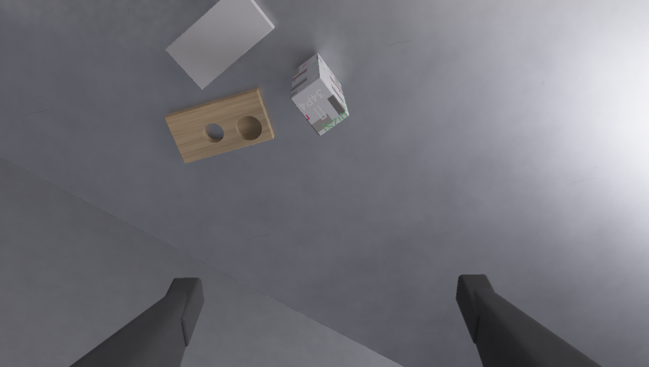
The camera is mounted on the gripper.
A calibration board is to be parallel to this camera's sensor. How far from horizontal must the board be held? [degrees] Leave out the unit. 25
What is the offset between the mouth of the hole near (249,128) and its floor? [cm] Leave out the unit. 0.9
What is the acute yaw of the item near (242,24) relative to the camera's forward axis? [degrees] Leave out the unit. 56
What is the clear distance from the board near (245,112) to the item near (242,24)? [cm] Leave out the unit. 1.7
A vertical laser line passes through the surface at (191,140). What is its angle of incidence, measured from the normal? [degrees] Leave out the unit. 0
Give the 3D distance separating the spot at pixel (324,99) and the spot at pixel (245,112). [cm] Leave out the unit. 13.8
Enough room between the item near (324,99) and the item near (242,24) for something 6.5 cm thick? no
